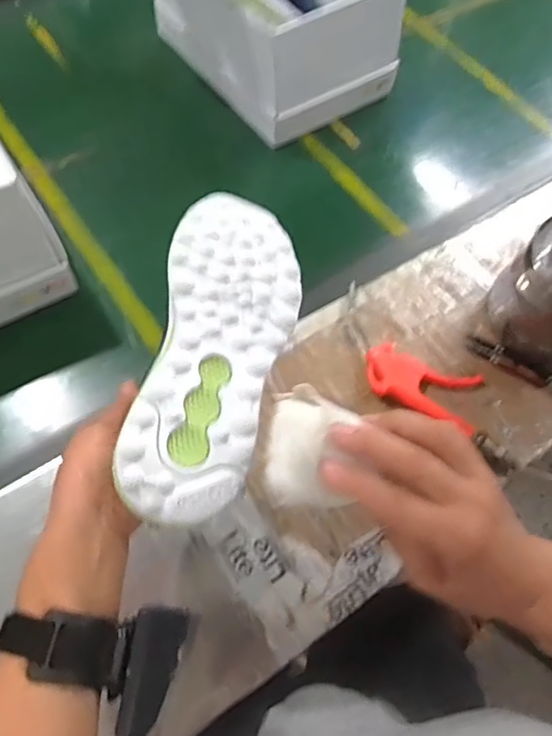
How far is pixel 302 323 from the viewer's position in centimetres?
60.3

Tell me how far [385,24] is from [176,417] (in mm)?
700

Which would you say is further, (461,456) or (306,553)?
(306,553)

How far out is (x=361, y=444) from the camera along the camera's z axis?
28.1 centimetres

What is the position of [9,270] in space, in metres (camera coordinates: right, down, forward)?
(-0.284, -0.104, 0.567)

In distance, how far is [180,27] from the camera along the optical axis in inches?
31.14

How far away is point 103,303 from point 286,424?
15.72 inches

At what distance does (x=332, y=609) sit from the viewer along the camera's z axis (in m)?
0.479

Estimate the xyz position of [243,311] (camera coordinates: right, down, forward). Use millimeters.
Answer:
(-23, -40, 374)

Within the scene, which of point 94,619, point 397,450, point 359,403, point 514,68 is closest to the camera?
point 397,450

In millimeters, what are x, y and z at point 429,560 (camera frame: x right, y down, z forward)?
(81, 102, 282)

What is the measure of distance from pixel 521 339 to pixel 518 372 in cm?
3.9

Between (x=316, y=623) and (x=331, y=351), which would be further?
(x=331, y=351)

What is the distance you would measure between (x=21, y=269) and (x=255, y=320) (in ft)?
1.096

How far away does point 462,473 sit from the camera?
0.284 meters

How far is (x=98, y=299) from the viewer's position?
619mm

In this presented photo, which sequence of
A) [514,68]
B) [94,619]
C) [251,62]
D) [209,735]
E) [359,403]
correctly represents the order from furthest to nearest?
[514,68], [251,62], [359,403], [209,735], [94,619]

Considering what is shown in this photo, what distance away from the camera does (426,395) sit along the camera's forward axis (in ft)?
1.903

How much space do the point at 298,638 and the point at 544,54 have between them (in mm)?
1152

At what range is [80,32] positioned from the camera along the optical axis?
1229mm

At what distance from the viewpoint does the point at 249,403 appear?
1.151 feet

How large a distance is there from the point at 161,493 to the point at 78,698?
0.384 ft
